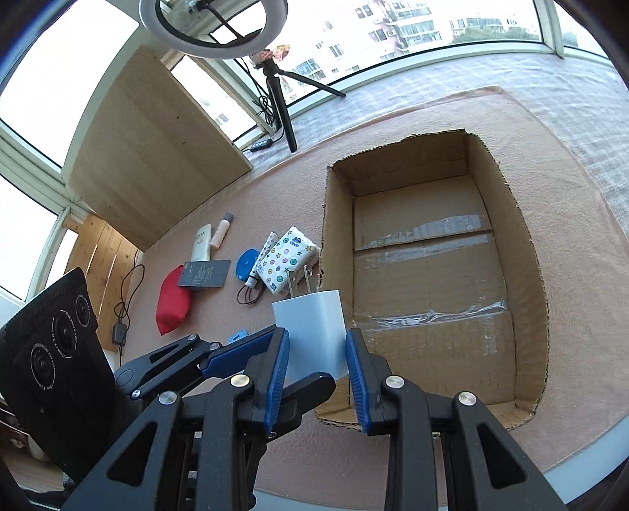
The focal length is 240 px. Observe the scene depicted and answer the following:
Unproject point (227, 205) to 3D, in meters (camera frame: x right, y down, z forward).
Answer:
(-0.188, -0.143, 0.479)

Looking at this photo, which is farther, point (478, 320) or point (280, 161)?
point (280, 161)

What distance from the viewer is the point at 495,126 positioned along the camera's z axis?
23.0cm

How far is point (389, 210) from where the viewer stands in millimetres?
265

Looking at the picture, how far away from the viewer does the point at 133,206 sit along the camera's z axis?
1.812 feet

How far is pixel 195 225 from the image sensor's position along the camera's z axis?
535mm

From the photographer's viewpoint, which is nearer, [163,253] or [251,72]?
[251,72]

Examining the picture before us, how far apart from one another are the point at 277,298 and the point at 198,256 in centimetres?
20.8

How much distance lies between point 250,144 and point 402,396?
651 millimetres

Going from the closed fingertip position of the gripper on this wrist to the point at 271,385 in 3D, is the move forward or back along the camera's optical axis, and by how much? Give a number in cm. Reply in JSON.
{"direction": "back", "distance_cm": 5.1}

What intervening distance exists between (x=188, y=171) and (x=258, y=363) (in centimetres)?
55.7

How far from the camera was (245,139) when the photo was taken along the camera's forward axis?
22.02 inches

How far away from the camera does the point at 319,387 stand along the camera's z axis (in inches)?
4.10

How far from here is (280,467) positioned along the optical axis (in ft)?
0.70

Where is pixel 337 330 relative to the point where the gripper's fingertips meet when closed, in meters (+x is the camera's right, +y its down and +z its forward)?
(0.010, -0.007, -0.009)

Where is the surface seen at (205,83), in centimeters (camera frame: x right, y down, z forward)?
(-26.9, -46.1, 40.8)

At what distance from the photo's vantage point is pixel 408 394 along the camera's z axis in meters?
0.07

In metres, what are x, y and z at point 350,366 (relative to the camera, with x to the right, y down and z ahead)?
(0.015, 0.041, 0.100)

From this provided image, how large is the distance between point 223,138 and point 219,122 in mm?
160

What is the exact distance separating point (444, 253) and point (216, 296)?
34.1cm

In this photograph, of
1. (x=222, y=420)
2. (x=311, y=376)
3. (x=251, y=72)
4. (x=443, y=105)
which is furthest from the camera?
(x=251, y=72)

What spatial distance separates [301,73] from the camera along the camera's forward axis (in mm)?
425

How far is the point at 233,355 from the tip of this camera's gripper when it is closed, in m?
0.05

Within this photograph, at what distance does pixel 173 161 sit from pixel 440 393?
2.113 ft

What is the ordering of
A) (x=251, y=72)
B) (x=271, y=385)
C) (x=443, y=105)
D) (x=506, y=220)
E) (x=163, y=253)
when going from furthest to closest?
(x=163, y=253) > (x=251, y=72) > (x=443, y=105) > (x=506, y=220) > (x=271, y=385)

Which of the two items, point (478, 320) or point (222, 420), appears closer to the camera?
point (222, 420)

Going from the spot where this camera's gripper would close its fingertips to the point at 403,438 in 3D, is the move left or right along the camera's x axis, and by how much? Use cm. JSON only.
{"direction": "right", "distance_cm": 2.2}
